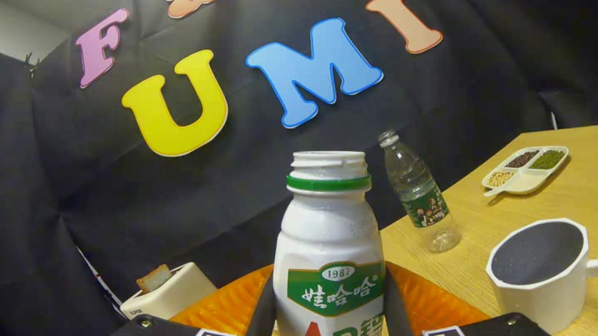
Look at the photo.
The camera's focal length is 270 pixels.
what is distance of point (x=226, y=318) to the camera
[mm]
88
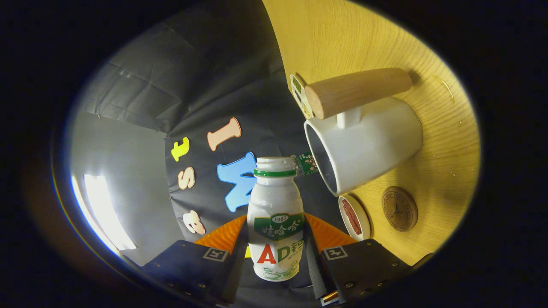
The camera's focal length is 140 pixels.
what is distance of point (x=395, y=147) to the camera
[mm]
76
